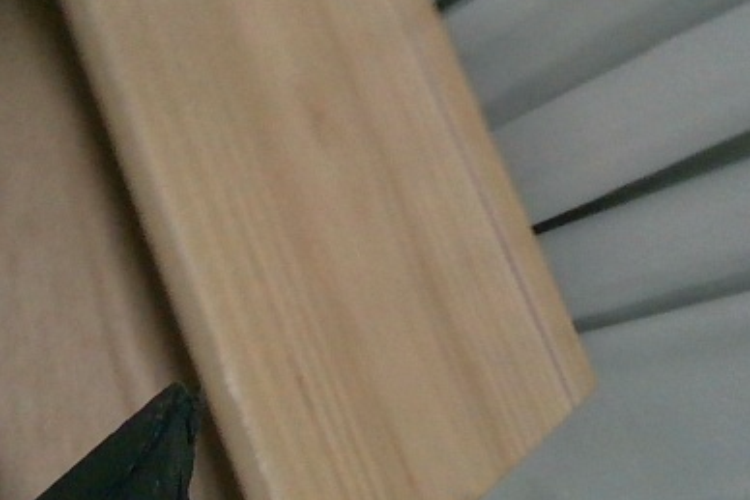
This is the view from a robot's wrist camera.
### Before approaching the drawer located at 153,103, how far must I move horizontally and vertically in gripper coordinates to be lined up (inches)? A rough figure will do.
4 in left; 1 in down

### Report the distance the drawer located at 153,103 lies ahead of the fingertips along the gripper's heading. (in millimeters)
162 mm

